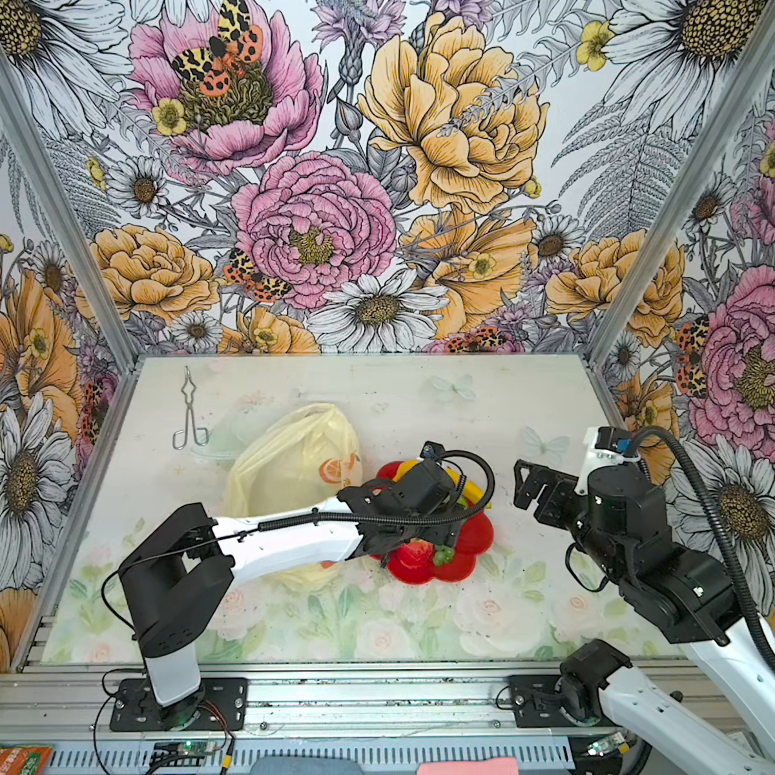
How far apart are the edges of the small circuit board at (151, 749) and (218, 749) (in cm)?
10.4
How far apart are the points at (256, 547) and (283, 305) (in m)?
0.765
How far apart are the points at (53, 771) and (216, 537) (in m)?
0.544
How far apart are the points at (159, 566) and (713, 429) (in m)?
0.954
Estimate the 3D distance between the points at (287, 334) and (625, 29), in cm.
85.1
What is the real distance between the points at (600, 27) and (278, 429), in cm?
85.1
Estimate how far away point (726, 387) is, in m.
0.862
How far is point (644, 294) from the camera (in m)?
1.093
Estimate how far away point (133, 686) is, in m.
0.765
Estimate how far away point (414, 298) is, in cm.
114.4
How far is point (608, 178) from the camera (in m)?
0.939
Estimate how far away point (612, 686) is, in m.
0.634
